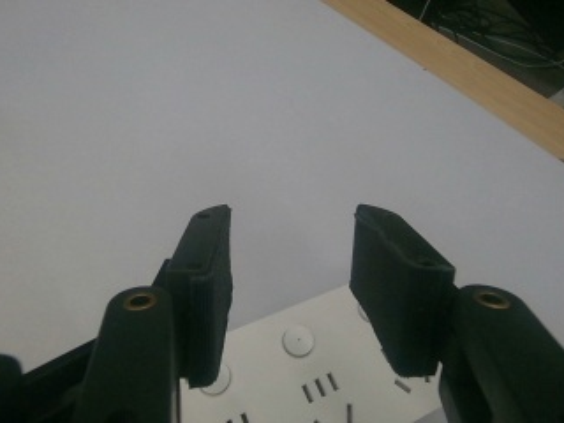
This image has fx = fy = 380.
Tell me the distance from the viewpoint to the round button at (298, 341). -> About 0.180 meters.
Camera-to-surface at (99, 316) range? -> About 0.205 meters.
At what distance from the camera does the power strip at (311, 362) appear? -> About 0.177 meters.
If you stretched a string from the power strip at (311, 362) straight to the surface at (314, 103), how long would it be? -> About 0.220 meters.
Give me the depth of the surface at (314, 103). -> About 0.327 meters.
Report the depth value at the surface at (73, 247). -> About 0.224 meters.
